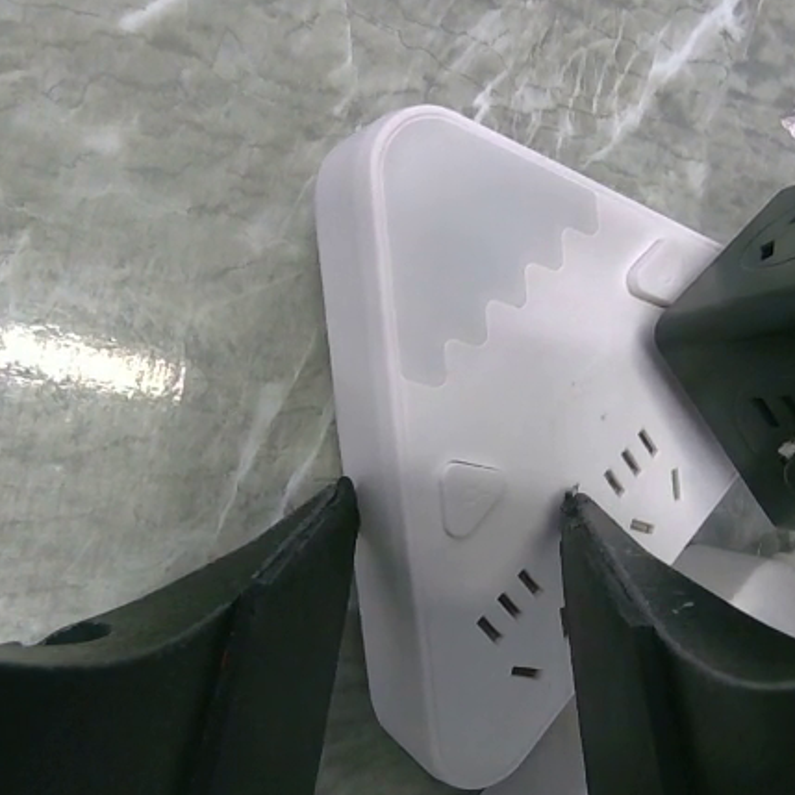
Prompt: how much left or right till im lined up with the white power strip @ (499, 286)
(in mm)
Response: 8mm right

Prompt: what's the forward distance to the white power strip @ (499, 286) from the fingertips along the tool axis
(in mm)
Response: 28mm

